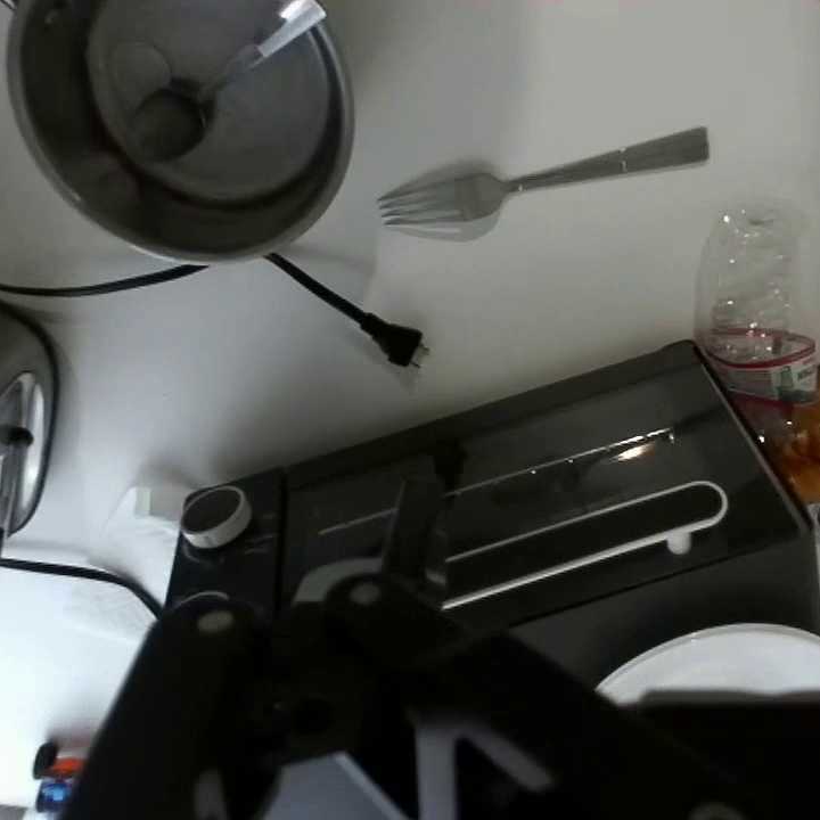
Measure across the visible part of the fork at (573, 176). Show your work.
True span ≈ 20.9 cm
Edges: (381, 215), (709, 149)
Span in pixels = √((709 - 381)² + (215 - 149)²) = 335 px
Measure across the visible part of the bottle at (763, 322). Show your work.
True span ≈ 7.5 cm
Edges: (696, 330), (800, 319)
Span in pixels = √((800 - 696)² + (330 - 319)²) = 105 px
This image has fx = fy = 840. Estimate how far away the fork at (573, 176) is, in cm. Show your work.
Distance from the camera = focal length · true span / span in pixels = 840 · 20.9 / 335 = 52.4 cm
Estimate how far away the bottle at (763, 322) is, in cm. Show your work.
Distance from the camera = focal length · true span / span in pixels = 840 · 7.5 / 105 = 60.0 cm
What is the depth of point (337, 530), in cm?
50.9
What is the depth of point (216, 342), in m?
0.55
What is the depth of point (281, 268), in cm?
52.0
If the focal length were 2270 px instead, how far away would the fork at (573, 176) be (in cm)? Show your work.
Distance from the camera = focal length · true span / span in pixels = 2270 · 20.9 / 335 = 141.6 cm
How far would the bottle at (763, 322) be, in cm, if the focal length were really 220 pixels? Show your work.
Distance from the camera = focal length · true span / span in pixels = 220 · 7.5 / 105 = 15.7 cm
